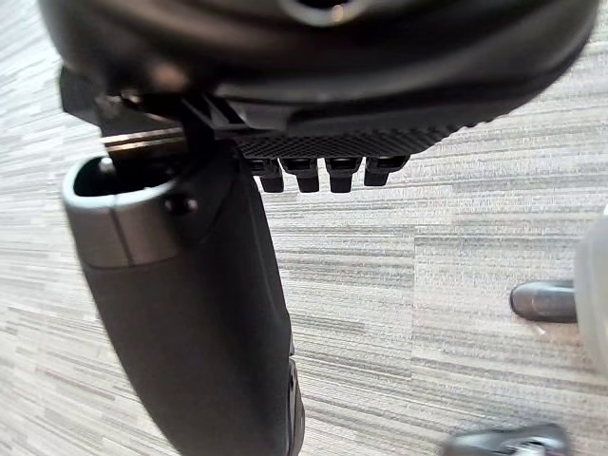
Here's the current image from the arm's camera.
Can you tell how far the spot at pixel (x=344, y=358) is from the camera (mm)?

625 millimeters.

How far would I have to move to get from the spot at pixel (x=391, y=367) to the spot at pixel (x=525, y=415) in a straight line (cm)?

23.2 centimeters.

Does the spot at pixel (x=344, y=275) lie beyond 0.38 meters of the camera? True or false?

True.

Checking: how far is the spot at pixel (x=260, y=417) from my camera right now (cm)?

6.3 centimeters.

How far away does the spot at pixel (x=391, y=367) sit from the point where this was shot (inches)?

23.1 inches.

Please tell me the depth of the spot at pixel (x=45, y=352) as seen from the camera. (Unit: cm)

98.9 centimeters.

